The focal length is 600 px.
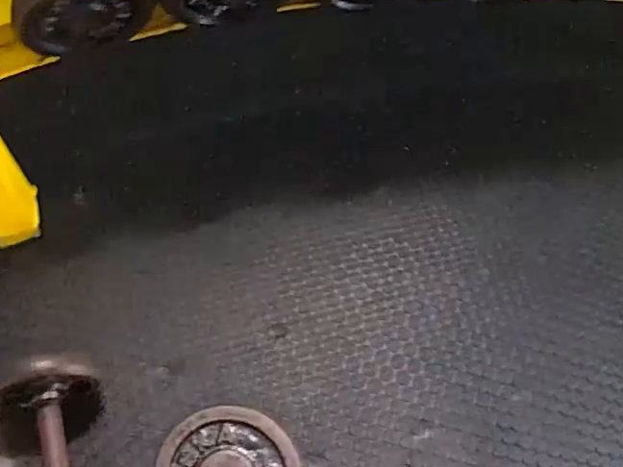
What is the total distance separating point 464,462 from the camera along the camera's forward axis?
68.5cm

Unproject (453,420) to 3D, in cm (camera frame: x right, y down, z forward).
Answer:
(18.3, 23.3, 71.2)

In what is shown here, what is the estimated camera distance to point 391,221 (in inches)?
32.56

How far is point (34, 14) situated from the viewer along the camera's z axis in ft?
1.797

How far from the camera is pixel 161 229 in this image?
0.796m

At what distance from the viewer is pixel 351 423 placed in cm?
69.6

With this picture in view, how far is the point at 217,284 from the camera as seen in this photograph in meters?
0.771

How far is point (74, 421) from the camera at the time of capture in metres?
0.657

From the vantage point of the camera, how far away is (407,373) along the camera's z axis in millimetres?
737

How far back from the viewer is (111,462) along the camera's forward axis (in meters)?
0.657
